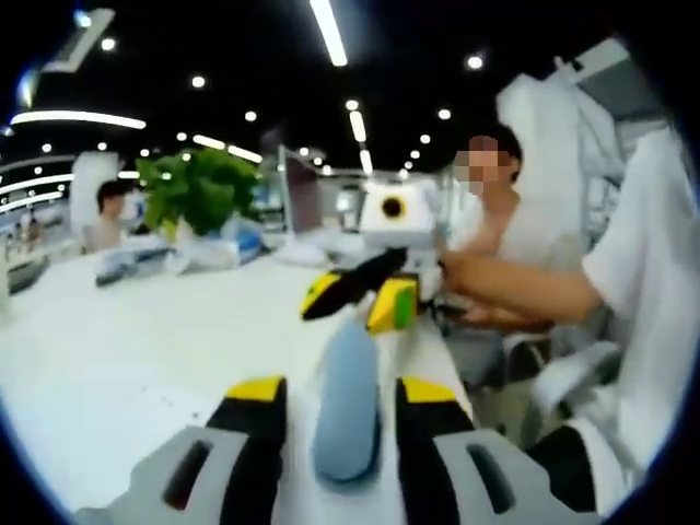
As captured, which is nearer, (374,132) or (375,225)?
(375,225)

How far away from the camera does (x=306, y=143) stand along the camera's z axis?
4659mm

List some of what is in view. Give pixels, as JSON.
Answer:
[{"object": "white tabletop", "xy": [120, 350]}]

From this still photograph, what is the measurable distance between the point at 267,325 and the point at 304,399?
10.7 cm

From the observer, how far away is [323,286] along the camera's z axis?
17.1cm

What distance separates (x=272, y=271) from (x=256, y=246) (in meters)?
0.135

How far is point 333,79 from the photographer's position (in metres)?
2.482

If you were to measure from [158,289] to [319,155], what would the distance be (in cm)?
549.5

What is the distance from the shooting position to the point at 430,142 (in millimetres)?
4367

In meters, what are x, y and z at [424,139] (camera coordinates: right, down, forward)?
(1.661, -2.851, 4.261)

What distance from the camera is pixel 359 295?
0.658 ft

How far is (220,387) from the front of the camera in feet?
0.406

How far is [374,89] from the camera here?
2707 mm

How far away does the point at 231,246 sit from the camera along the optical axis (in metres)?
0.414

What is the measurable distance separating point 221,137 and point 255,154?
3.051 ft

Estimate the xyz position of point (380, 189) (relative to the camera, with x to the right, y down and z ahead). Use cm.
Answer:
(3.3, -8.5, 23.2)

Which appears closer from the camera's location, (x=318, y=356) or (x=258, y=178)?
(x=318, y=356)

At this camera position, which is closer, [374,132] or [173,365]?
[173,365]
